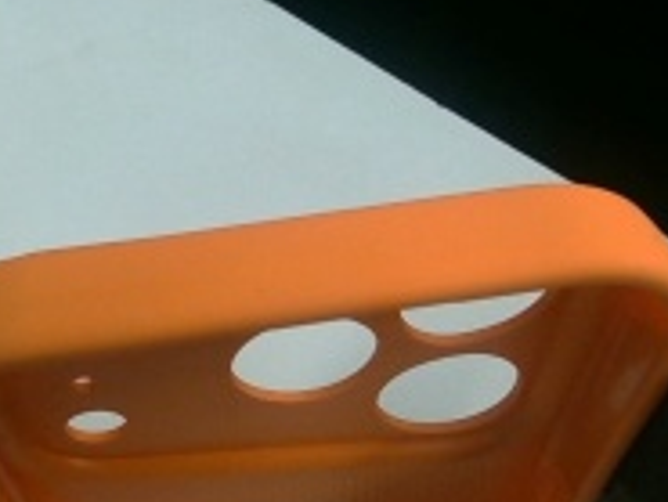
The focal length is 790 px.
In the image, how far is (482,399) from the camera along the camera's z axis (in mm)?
309

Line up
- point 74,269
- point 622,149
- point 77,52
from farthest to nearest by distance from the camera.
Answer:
point 622,149 > point 77,52 > point 74,269

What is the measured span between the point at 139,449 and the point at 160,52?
0.332 metres

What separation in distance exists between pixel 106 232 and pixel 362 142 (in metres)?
0.159

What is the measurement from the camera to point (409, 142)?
16.52 inches

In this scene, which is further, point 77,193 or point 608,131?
point 608,131

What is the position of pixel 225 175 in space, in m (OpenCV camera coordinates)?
(-0.048, -0.033, 0.339)

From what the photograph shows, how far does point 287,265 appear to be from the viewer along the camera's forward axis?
67mm

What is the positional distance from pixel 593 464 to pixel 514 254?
0.116 ft

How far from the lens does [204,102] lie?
372mm

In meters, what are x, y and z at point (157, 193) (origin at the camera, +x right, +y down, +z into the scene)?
(-0.073, -0.024, 0.314)

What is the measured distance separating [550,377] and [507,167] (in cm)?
36.1

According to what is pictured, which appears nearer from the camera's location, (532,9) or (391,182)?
(391,182)

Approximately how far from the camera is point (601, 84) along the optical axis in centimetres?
86.9

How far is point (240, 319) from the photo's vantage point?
0.212 feet

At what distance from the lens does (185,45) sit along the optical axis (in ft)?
1.322

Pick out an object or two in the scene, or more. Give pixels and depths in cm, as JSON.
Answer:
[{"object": "orange phone case", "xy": [301, 442], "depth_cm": 9.3}]

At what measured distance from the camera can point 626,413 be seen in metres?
0.087
